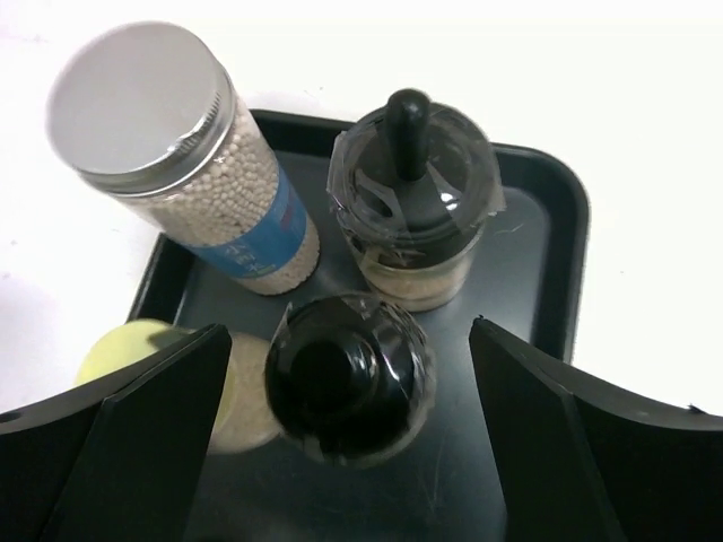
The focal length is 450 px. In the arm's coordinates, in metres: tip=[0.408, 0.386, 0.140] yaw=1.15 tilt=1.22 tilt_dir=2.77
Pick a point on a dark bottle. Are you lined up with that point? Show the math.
Dark bottle: pixel (349, 378)
Spot straight below the gripper: (348, 332)
Error right in the picture ≈ 0.002 m
Error up in the picture ≈ -0.017 m
Picture right, in the arm's axes = (cos(yaw), sin(yaw)) = (cos(1.15), sin(1.15)) = (0.408, 0.913)
Picture up, in the arm's axes = (-sin(yaw), cos(yaw)) = (-0.913, 0.408)
Move = error right × picture right + error up × picture up = 0.002 × (0.408, 0.913) + (-0.017) × (-0.913, 0.408) = (0.016, -0.005) m
Target = tip + move = (0.408, 0.386) + (0.016, -0.005) = (0.424, 0.381) m
Length of the move = √(0.016² + (-0.005)²) = 0.017 m
Lined up (within 0.02 m)? 0.017 < 0.02, so yes
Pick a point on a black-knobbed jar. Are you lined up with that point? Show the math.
Black-knobbed jar: pixel (412, 181)
Spot straight below the gripper: (348, 332)
Error right in the picture ≈ 0.024 m
Error up in the picture ≈ 0.051 m
Picture right, in the arm's axes = (cos(yaw), sin(yaw)) = (cos(1.15), sin(1.15)) = (0.408, 0.913)
Picture up, in the arm's axes = (-sin(yaw), cos(yaw)) = (-0.913, 0.408)
Move = error right × picture right + error up × picture up = 0.024 × (0.408, 0.913) + 0.051 × (-0.913, 0.408) = (-0.037, 0.043) m
Target = tip + move = (0.408, 0.386) + (-0.037, 0.043) = (0.371, 0.429) m
Length of the move = √((-0.037)² + 0.043²) = 0.057 m
Lined up (within 0.02 m)? 0.057 ≥ 0.02, so no
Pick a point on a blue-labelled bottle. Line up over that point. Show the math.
Blue-labelled bottle: pixel (142, 102)
Spot straight below the gripper: (348, 332)
Error right in the picture ≈ -0.055 m
Error up in the picture ≈ 0.063 m
Picture right, in the arm's axes = (cos(yaw), sin(yaw)) = (cos(1.15), sin(1.15)) = (0.408, 0.913)
Picture up, in the arm's axes = (-sin(yaw), cos(yaw)) = (-0.913, 0.408)
Move = error right × picture right + error up × picture up = -0.055 × (0.408, 0.913) + 0.063 × (-0.913, 0.408) = (-0.080, -0.025) m
Target = tip + move = (0.408, 0.386) + (-0.080, -0.025) = (0.328, 0.361) m
Length of the move = √((-0.080)² + (-0.025)²) = 0.084 m
Lined up to begin with (within 0.02 m)? 0.084 ≥ 0.02, so no
